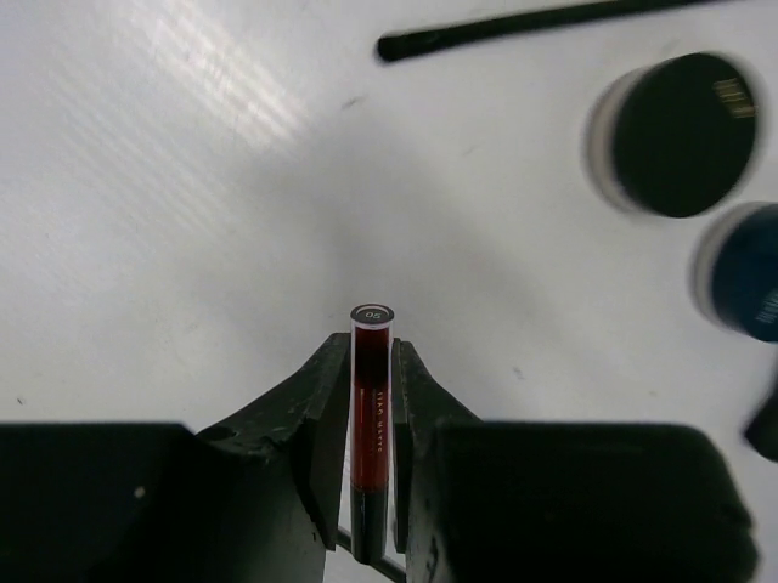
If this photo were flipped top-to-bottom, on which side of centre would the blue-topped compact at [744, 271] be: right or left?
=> right
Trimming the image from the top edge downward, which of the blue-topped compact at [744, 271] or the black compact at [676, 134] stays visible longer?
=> the blue-topped compact
